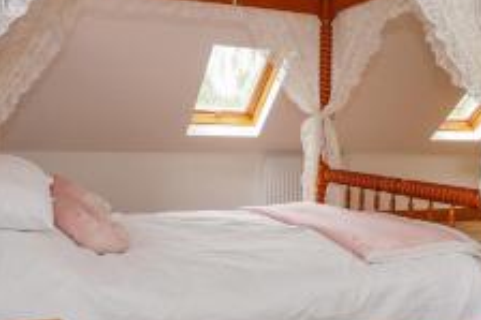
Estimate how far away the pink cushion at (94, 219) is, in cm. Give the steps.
Endpoints: (51, 198), (129, 244)
True size ≈ 37.4 cm
Size in the image = √((129 - 51)² + (244 - 198)²) = 91 px
Focal length ≈ 590 px
Depth = focal length × true size / size in the image = 590 × 37.4 / 91 = 242.5 cm
